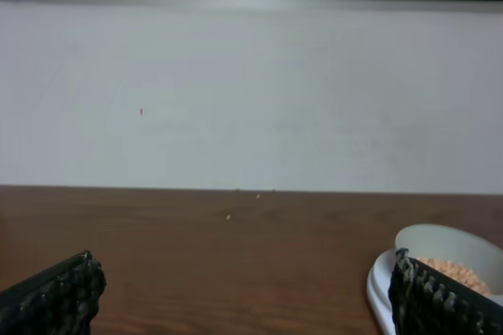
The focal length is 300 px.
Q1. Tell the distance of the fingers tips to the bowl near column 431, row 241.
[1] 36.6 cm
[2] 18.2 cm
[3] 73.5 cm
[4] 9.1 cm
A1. [1]

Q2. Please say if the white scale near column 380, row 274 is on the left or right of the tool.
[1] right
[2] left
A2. [1]

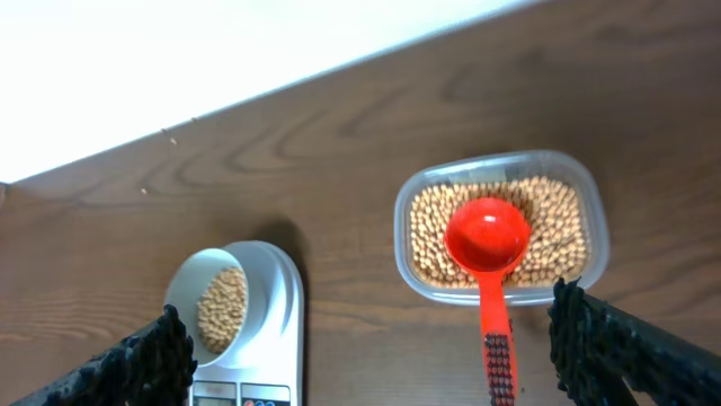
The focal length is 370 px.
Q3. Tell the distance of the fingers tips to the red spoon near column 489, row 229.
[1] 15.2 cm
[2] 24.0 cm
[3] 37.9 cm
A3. [2]

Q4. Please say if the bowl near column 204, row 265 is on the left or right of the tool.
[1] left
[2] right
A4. [1]

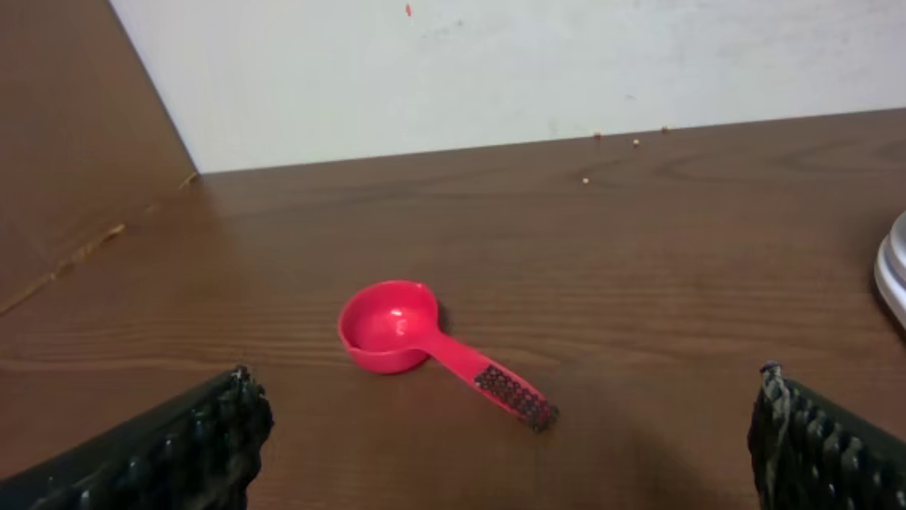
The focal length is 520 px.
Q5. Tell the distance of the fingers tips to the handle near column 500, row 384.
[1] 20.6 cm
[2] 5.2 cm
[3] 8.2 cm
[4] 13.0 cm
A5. [1]

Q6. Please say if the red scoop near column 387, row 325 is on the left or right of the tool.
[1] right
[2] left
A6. [2]

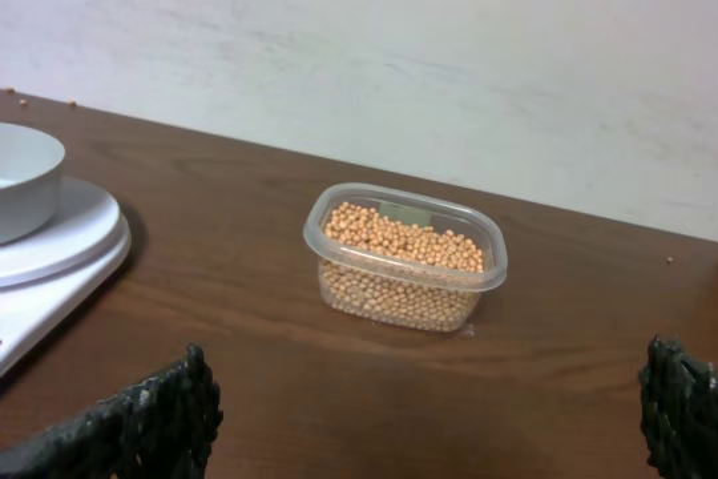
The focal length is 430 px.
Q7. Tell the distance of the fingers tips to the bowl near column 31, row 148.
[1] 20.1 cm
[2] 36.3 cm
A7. [2]

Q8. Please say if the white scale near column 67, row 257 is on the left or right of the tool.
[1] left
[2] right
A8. [1]

